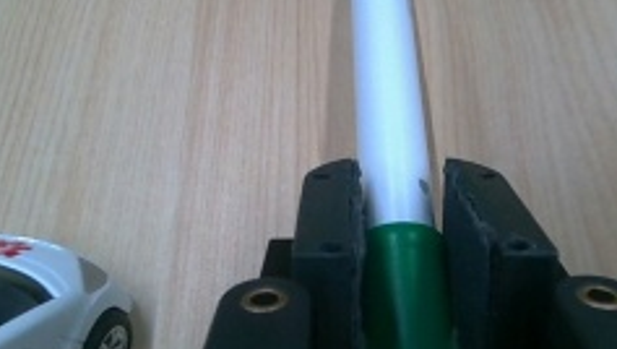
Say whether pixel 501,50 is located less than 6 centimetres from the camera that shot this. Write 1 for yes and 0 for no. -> 0
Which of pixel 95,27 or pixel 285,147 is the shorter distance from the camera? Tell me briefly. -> Pixel 285,147 is closest.
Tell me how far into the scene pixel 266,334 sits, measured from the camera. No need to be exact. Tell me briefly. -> Approximately 6 centimetres.
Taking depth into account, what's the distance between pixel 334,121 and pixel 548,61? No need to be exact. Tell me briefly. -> Looks like 6 centimetres.
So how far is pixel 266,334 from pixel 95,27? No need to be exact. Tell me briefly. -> Looks like 12 centimetres.
